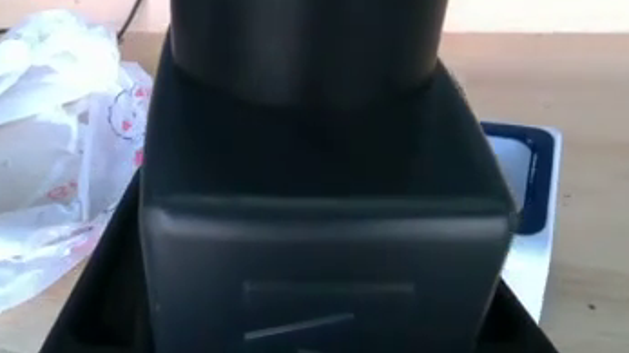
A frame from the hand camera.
1. camera to the spot at (211, 129) distance pls
(in inches)
About 2.6 in from the camera.
2. camera to the spot at (595, 225) distance pls
(in inches)
About 16.1 in from the camera.
3. camera to the spot at (336, 180) distance pls
(in inches)
About 2.4 in from the camera.
4. camera to the spot at (532, 22) distance pls
(in inches)
About 26.4 in from the camera.
5. camera to the spot at (484, 165) distance pls
(in inches)
About 2.6 in from the camera.
6. camera to the spot at (410, 98) distance pls
(in inches)
About 2.9 in from the camera.
7. What is the depth value of the spot at (55, 58) in inches?
About 21.3 in from the camera.
8. What distance separates the spot at (55, 58) from the spot at (211, 129) in inches?
About 21.3 in apart.
